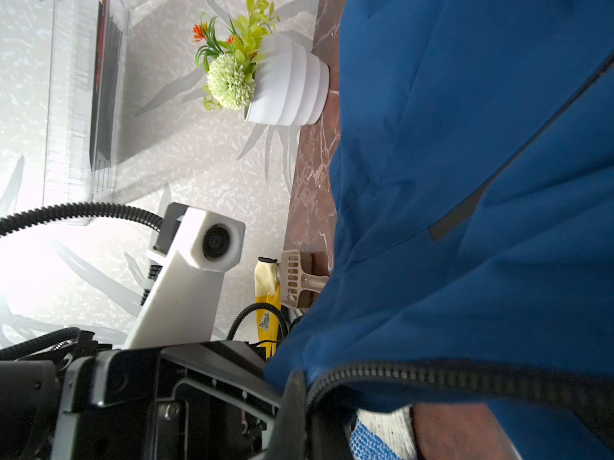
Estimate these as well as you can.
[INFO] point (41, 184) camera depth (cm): 48.4
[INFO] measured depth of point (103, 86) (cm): 40.2
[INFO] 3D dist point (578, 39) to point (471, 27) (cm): 4.6
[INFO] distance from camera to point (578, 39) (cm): 12.0
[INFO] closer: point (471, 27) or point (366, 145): point (471, 27)
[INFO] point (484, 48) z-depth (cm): 14.7
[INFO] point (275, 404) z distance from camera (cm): 10.3
